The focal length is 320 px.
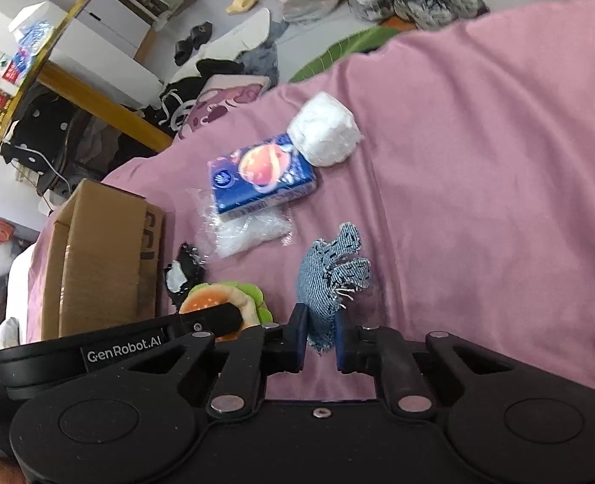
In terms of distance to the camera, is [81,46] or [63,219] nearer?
[63,219]

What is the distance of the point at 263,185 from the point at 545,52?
0.23m

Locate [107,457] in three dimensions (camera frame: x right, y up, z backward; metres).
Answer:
(-0.033, -0.036, -0.037)

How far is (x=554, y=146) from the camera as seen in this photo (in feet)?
0.41

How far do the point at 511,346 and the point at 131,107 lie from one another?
5.594 ft

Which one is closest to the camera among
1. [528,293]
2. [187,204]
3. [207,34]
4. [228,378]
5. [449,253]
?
[228,378]

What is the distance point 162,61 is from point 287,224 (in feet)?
6.77

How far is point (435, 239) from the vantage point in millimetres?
167

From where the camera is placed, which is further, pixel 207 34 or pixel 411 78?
pixel 207 34

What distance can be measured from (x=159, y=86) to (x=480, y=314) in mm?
1827

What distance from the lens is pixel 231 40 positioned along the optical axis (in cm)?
124.2

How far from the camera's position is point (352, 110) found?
22.2 cm

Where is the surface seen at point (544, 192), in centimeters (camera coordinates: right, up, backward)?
(13.1, 2.6, -13.2)

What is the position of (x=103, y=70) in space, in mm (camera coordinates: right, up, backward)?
(-972, 823, -1188)

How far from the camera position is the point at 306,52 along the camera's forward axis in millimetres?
970

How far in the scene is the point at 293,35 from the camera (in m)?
1.04

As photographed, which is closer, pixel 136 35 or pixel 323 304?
pixel 323 304

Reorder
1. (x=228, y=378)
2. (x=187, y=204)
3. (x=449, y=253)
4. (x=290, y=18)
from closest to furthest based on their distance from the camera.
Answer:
(x=228, y=378)
(x=449, y=253)
(x=187, y=204)
(x=290, y=18)

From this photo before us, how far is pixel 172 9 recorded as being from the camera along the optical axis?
6.861ft

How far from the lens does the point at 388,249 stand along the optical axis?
0.18 metres

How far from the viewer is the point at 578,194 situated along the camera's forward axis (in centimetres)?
11.5

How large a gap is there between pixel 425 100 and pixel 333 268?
0.451ft

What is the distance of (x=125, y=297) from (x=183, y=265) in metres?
0.06
